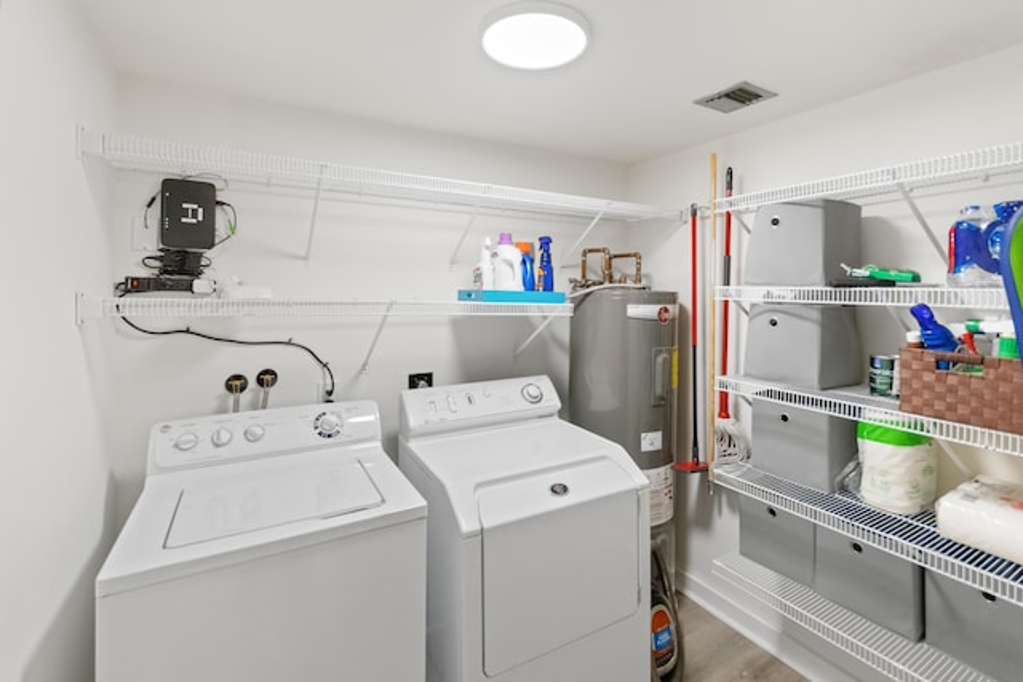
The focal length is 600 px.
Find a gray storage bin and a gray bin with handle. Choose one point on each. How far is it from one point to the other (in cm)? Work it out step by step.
Gray storage bin: at (803, 243), depth: about 163.4 cm
Gray bin with handle: at (870, 583), depth: about 152.0 cm
Offset across the image: about 89.5 cm
Depth offset = 163.4 - 152.0 = 11.4 cm
Distance = sqrt(offset across the image^2 + depth offset^2) = sqrt(89.5^2 + 11.4^2) = 90.2 cm
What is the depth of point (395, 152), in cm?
199.3
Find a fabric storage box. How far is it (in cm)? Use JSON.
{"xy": [804, 345], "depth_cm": 165.6}
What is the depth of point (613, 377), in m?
2.056
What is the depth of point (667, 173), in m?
2.347
